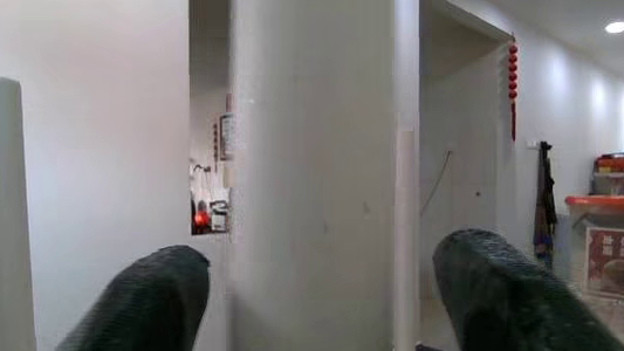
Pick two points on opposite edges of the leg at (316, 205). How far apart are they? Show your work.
Real size ≈ 2.9 cm
Opposite edges: (235, 204), (393, 206)
Apparent size = √((393 - 235)² + (206 - 204)²) = 158 px
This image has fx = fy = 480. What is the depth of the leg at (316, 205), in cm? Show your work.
Depth = focal length × real size / apparent size = 480 × 2.9 / 158 = 8.8 cm
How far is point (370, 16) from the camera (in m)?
0.083
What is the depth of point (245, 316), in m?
0.088
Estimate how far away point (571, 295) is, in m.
0.069
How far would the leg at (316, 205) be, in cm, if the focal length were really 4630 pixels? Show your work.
Depth = focal length × real size / apparent size = 4630 × 2.9 / 158 = 85.0 cm
